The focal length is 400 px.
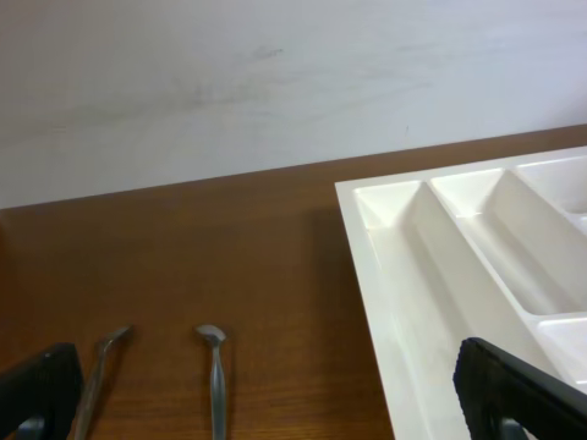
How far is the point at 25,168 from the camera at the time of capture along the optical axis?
61.3 centimetres

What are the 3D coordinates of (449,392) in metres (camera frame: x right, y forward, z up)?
(0.100, 0.261, -0.112)

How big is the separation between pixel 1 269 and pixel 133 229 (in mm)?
167

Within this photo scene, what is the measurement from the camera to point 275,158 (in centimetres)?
60.7

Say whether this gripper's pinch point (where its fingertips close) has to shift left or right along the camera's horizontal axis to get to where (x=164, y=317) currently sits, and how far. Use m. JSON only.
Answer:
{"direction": "left", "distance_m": 0.113}

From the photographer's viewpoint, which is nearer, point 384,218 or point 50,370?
point 50,370

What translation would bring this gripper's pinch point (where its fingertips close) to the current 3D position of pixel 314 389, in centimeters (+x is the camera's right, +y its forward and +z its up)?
(2.1, 18.0, -8.3)

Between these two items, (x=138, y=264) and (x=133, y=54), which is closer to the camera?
(x=138, y=264)

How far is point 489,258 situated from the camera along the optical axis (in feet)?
1.202

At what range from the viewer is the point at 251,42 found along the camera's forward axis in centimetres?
53.2

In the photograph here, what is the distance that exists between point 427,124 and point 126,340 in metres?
0.486

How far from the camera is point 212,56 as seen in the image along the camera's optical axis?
0.540 metres

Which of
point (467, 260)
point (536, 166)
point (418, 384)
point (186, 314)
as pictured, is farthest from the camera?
point (536, 166)

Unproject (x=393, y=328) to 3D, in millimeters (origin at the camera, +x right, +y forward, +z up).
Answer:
(62, 253, -68)

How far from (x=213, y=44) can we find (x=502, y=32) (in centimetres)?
38.1

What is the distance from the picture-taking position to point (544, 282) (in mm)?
330

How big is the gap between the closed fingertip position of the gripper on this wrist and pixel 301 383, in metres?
0.203

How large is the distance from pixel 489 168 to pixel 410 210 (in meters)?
0.088

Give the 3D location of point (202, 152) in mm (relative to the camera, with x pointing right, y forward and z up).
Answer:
(-140, 602, 104)

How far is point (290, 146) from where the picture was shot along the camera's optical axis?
0.599 meters

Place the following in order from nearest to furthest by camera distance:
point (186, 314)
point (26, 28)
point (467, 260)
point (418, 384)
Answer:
point (418, 384)
point (467, 260)
point (186, 314)
point (26, 28)

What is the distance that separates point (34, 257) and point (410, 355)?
0.464 meters

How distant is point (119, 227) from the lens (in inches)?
20.61

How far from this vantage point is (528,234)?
0.368m

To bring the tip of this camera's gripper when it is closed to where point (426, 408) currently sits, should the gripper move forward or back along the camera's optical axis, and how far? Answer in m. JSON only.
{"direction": "forward", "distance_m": 0.159}

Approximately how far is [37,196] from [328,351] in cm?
58.0

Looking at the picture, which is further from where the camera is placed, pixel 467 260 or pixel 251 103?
pixel 251 103
